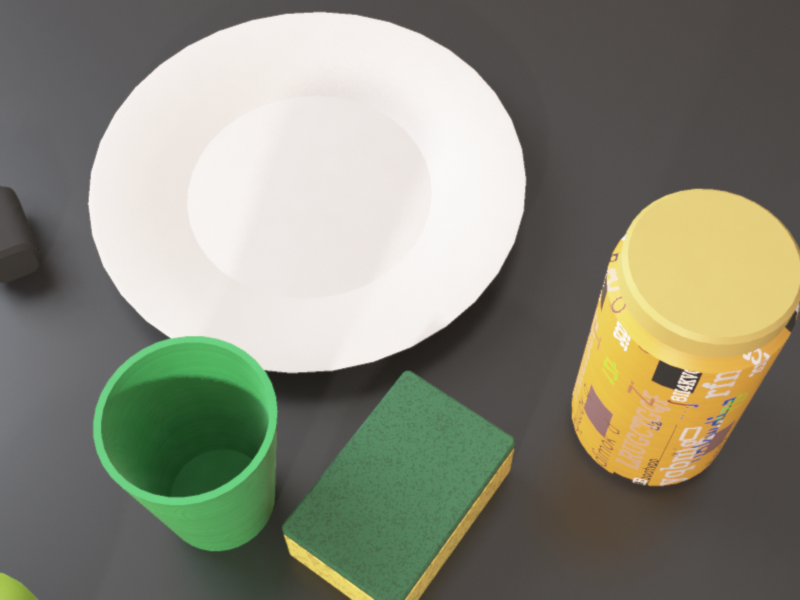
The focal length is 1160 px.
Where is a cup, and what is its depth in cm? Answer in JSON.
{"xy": [193, 438], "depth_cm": 53.9}
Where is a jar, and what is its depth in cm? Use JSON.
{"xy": [684, 333], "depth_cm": 42.2}
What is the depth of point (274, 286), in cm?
59.7
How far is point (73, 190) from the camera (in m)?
0.63
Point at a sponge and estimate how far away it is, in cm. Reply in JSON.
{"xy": [399, 494], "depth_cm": 50.8}
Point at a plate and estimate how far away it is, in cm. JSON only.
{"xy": [308, 190], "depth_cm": 62.6}
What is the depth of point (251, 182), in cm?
62.9
